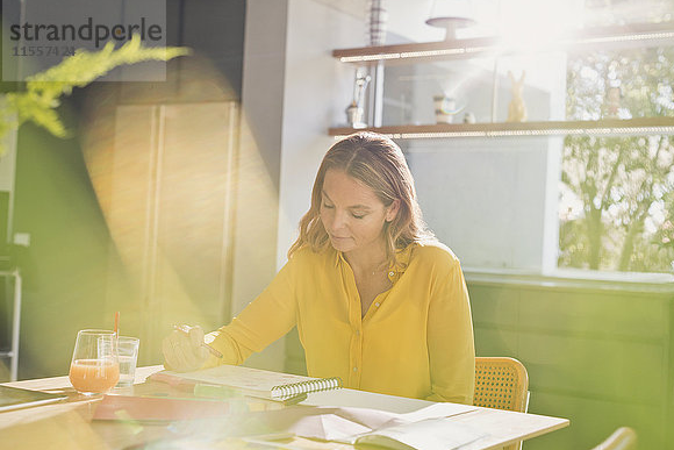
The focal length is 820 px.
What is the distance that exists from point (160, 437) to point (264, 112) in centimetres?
331

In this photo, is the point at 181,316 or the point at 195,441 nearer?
the point at 195,441

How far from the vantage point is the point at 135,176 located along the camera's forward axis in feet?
15.2

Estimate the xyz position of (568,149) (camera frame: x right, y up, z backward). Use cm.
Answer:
(114, 37, -402)

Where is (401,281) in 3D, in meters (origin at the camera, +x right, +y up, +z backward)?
(0.16, -0.14, -2.00)

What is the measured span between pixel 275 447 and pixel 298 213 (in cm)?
332

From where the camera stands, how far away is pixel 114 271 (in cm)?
467

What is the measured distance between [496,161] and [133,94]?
6.82 feet

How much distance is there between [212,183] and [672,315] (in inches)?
95.0

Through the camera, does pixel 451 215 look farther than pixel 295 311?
Yes

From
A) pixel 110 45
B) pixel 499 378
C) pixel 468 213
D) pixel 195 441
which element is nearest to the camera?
pixel 110 45

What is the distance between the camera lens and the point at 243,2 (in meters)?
4.49

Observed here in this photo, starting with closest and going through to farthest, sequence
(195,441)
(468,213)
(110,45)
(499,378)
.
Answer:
(110,45), (195,441), (499,378), (468,213)

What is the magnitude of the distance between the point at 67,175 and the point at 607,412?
3.07 meters

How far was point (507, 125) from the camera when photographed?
13.2 feet

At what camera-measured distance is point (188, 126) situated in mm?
4539

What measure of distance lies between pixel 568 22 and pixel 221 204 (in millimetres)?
2017

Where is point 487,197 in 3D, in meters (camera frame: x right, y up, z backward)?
(0.78, 0.14, -4.22)

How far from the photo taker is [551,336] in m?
3.64

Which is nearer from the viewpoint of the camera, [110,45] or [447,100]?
[110,45]

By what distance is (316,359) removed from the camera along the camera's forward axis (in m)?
2.08

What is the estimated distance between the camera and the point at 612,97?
3.85 metres

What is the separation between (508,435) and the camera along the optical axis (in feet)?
4.28
